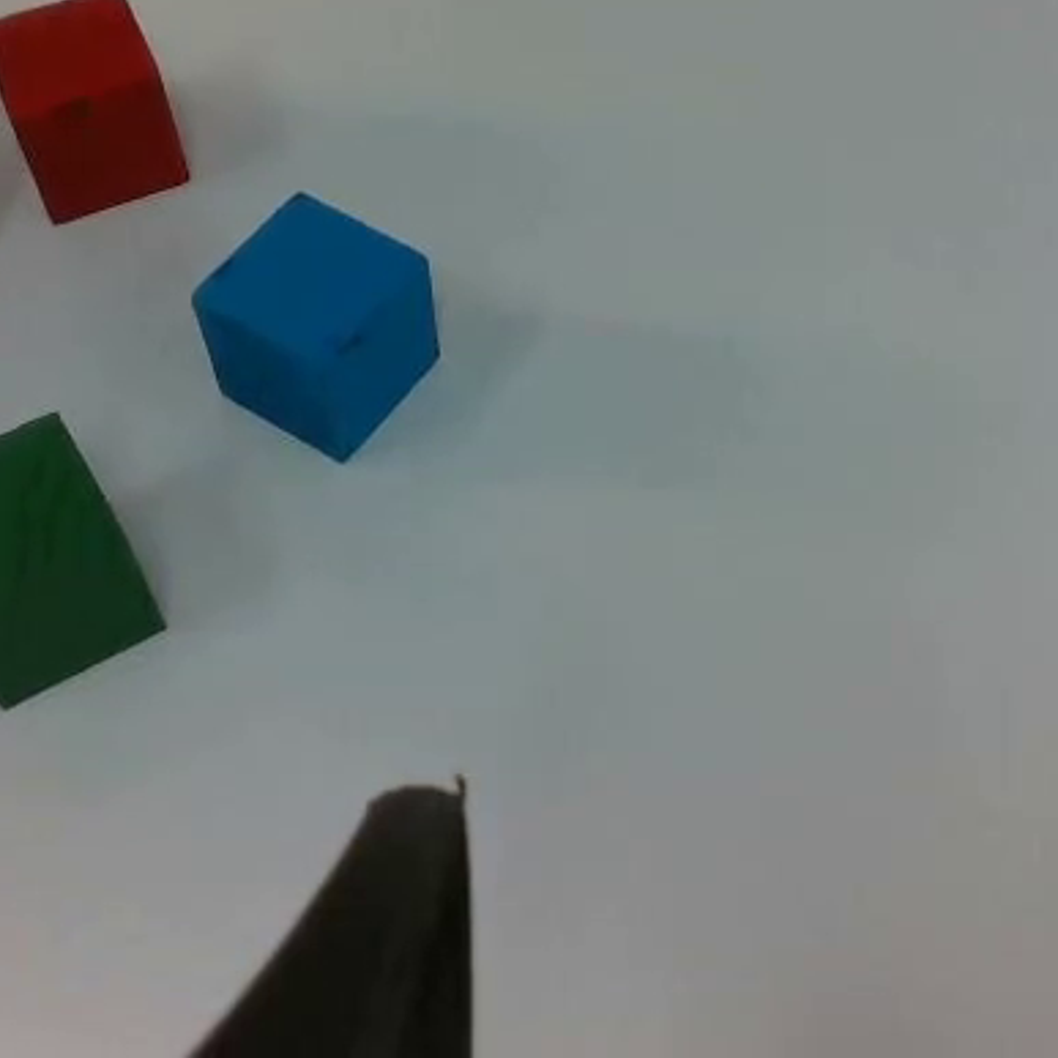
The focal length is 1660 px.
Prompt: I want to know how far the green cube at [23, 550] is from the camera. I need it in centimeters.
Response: About 43.1 cm

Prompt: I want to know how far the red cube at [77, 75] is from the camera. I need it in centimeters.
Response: About 53.4 cm

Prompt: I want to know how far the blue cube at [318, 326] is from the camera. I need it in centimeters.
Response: About 47.2 cm

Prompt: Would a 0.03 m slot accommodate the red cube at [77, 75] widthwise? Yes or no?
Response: No

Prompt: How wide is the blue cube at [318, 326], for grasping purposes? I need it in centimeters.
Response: About 6.5 cm

